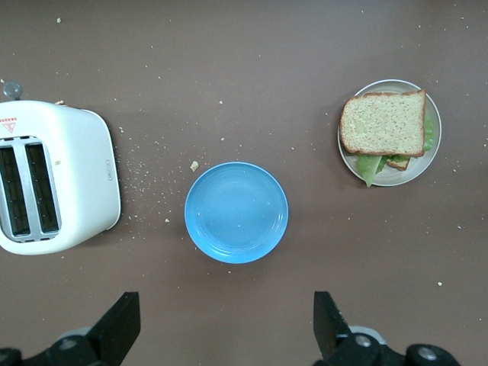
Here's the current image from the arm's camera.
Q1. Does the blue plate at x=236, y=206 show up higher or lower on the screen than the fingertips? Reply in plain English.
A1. The blue plate at x=236, y=206 is higher in the image.

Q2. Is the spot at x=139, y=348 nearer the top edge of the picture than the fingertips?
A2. No.

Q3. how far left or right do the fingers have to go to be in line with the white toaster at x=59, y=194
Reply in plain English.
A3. Probably 25.3 cm left.

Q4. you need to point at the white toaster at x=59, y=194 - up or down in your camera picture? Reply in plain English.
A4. Up from the camera's view.

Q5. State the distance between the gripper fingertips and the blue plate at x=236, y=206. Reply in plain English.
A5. 41.9 cm from the fingertips.

